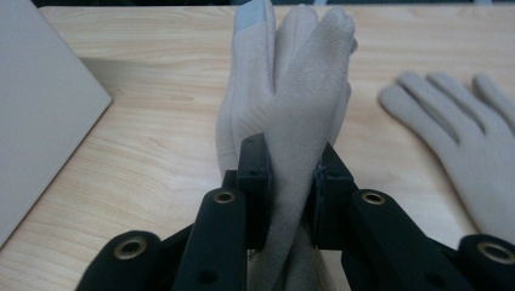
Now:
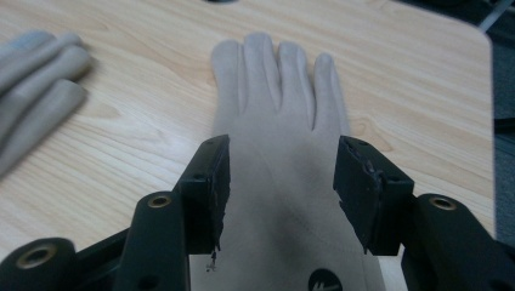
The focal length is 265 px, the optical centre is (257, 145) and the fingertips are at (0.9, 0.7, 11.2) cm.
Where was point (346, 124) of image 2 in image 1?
out of view
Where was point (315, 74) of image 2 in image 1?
[485, 94]
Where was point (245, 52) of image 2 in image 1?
[415, 92]
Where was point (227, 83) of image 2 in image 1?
[419, 120]
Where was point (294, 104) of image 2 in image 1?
[492, 124]
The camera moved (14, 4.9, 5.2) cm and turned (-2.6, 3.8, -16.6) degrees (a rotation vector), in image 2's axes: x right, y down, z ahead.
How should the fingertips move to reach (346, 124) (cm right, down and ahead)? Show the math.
Same point in image 1: out of view, so can't triangulate
Depth by eye ≈ 16.5 cm
Right of the camera = (x − centre x) × depth ÷ focal length = (346 − 257) × 16.5 ÷ 265 = 5.5 cm
Down from the camera = (y − centre y) × depth ÷ focal length = (124 − 145) × 16.5 ÷ 265 = -1.3 cm
From the fingertips = (right, down, depth) − fingertips = (5.5, -1.3, 16.5) − (0.9, 0.7, 11.2) = (4.6, -2.0, 5.3) cm
Is that point where the fingertips would close? no
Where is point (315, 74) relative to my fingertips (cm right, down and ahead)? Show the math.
Same point in image 1: (485, 94)
Lens distortion: small
Corrected for the turn = (485, 94) rotated by (2.6, -3.8, 16.6) degrees = (463, 146)
Shift in x = 463 − 315 = 148 px
Pixels from centre = 463 − 257 = 206 px
Depth = (focal length × move right − pixels from centre × move ahead) ÷ shift = (265 × 14 − 206 × 5.2) ÷ 148 = (3710 − 1071.2) ÷ 148 = 2638.8 ÷ 148 = 17.8 cm
Right of the camera = (x − centre x) × depth ÷ focal length = (315 − 257) × 17.8 ÷ 265 = 3.9 cm
Down from the camera = (y − centre y) × depth ÷ focal length = (74 − 145) × 17.8 ÷ 265 = -4.8 cm
From the fingertips = (right, down, depth) − fingertips = (3.9, -4.8, 17.8) − (0.9, 0.7, 11.2) = (3.0, -5.5, 6.6) cm
Is that point where the fingertips would close? no
